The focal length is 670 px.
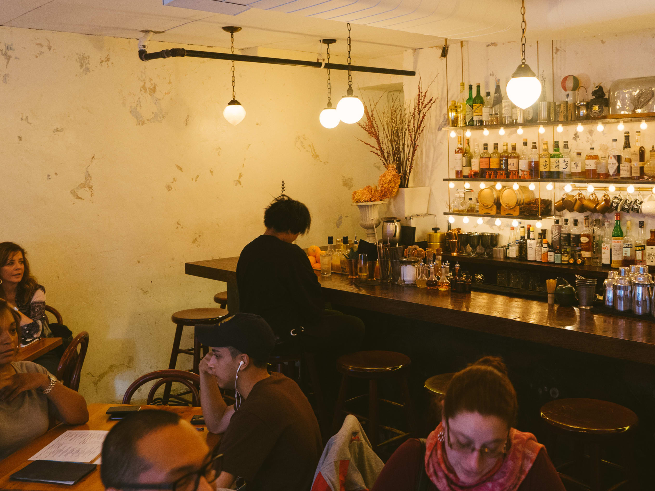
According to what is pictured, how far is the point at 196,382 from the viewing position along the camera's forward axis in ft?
10.3

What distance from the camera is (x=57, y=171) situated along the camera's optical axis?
5439mm

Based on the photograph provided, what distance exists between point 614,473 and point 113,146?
4.46 m

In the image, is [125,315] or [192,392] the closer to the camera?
[192,392]

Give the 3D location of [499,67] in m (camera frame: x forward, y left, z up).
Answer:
(5.69, -1.51, 1.56)

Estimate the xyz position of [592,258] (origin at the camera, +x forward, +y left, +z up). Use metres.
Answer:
(5.05, -2.05, -0.10)

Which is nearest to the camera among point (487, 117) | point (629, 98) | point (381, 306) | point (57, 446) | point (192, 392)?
point (57, 446)

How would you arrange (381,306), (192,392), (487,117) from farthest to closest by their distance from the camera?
(487,117) → (381,306) → (192,392)

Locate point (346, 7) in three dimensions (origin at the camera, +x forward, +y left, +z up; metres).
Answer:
(3.69, -0.11, 1.34)

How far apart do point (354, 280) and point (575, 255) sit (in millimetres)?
1826

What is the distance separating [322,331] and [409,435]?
78 centimetres

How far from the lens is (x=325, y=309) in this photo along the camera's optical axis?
14.2ft

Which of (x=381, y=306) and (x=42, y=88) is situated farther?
(x=42, y=88)

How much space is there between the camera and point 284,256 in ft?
12.8

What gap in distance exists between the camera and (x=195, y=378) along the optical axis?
316cm

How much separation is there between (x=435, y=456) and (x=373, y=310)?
7.16 feet

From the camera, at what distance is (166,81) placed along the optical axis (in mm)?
5932

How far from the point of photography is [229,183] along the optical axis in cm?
641

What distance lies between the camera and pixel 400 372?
142 inches

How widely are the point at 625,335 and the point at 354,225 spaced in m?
4.85

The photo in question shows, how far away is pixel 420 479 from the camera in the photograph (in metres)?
1.79

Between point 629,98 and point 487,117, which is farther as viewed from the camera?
point 487,117

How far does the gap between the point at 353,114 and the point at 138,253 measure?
2.24 metres
